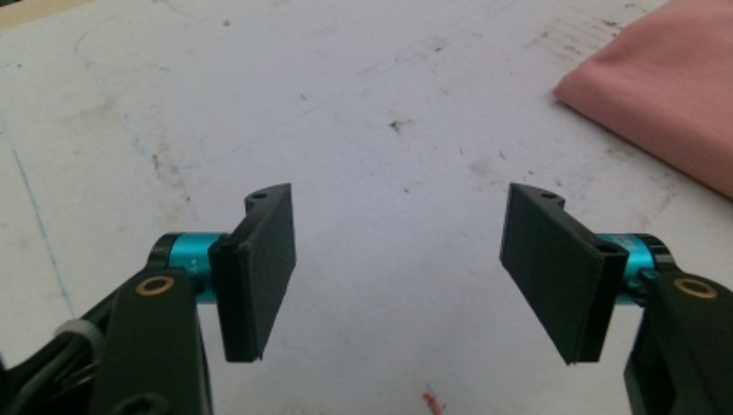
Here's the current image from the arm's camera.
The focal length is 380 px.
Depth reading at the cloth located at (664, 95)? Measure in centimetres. 18.8 cm
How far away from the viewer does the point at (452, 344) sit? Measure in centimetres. 14.2 cm
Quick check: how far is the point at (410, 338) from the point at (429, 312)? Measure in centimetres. 1.3 cm
